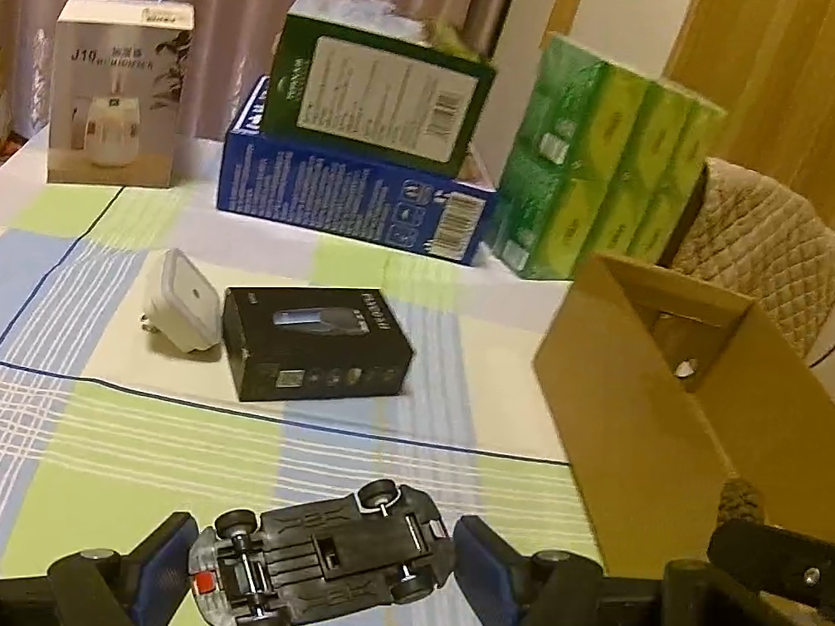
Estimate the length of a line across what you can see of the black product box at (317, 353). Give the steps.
Actual size ≈ 8.7 cm
Edge pixels: (316, 287), (319, 400)
Apparent size = √((319 − 316)² + (400 − 287)²) = 113 px
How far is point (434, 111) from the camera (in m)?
0.541
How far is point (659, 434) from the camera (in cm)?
34.9
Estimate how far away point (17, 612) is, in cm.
8.4
